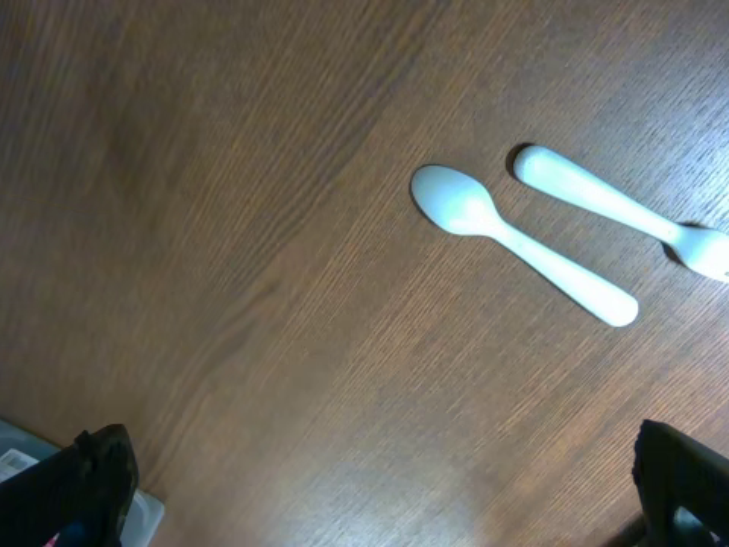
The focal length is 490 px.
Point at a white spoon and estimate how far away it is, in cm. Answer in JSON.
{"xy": [453, 198], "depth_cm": 28.2}
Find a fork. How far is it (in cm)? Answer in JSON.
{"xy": [716, 256], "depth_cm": 27.7}
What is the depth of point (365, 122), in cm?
28.3
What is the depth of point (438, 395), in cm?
34.0
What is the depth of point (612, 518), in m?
0.360
